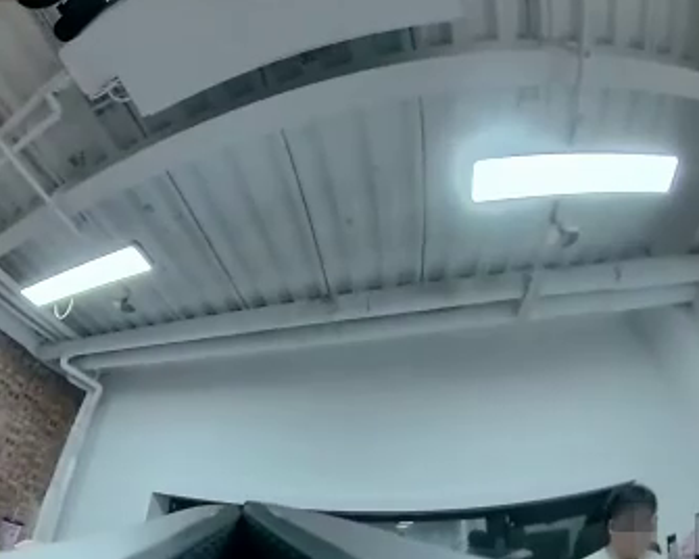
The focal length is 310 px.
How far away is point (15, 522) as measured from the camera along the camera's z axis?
0.57 m

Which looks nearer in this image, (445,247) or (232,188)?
(232,188)

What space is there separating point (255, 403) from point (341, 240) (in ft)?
4.57

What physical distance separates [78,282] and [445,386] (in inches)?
99.76

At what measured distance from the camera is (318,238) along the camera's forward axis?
85.04 inches

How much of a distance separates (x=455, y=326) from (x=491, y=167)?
41.60 inches

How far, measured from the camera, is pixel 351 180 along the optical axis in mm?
1898

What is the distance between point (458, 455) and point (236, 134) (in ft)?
7.32

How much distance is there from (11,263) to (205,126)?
226.2 centimetres

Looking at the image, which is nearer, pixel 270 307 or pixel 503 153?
pixel 503 153

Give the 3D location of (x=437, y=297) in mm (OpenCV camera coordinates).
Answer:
(516, 97, 1928)

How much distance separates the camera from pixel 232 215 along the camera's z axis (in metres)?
1.95

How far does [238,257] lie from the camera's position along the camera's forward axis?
2.18m

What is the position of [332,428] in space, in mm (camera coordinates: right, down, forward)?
(-77, 1043, 2092)

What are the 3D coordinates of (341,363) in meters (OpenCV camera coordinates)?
(-0.048, 0.654, 2.441)

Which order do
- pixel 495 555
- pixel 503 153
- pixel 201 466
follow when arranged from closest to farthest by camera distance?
pixel 503 153
pixel 495 555
pixel 201 466

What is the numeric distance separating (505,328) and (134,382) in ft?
10.94

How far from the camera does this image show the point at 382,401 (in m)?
2.20

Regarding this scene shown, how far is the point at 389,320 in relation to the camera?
2.08m

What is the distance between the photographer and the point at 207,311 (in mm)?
2540

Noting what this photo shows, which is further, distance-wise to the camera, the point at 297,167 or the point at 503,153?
the point at 297,167

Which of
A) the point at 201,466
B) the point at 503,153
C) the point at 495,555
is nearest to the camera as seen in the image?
the point at 503,153

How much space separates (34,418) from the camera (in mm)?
1642
